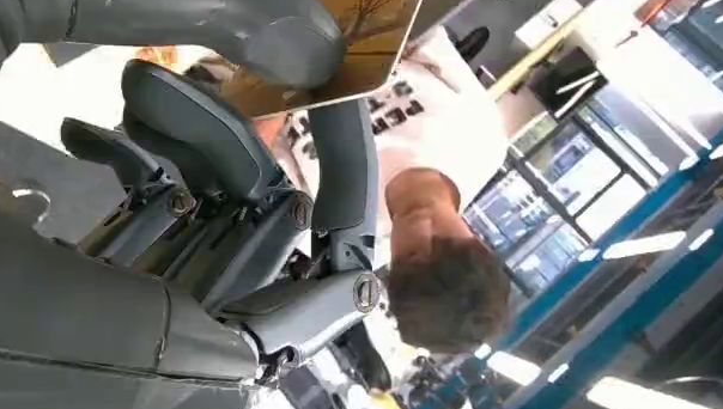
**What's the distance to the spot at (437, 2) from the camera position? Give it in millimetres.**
Maybe 368 millimetres.

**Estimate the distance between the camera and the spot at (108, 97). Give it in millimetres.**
575 millimetres or so.

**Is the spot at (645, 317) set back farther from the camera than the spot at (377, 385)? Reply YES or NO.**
YES

